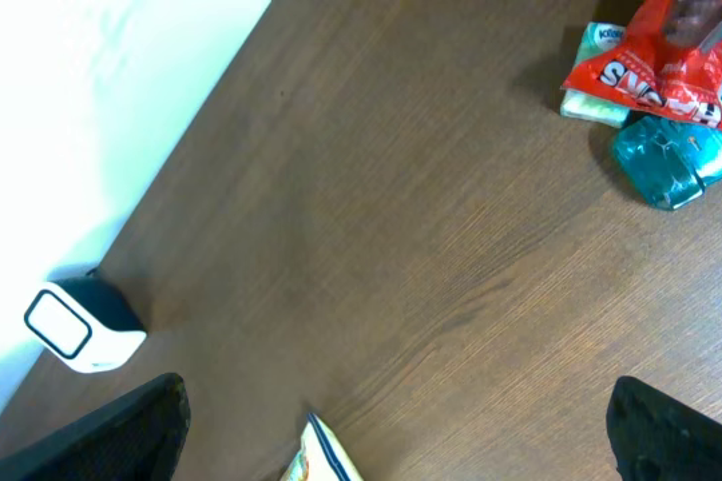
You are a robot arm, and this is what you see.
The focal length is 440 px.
> Were the photo printed and hung upside down on a wall, which of the bottle seen at x=677, y=155 or the packet seen at x=659, y=74 would be seen nearer the floor?
the packet
> If the gripper's shell got scuffed by the bottle seen at x=677, y=155, which side, left or right in the camera's view, would the scuff least likely be on?
left
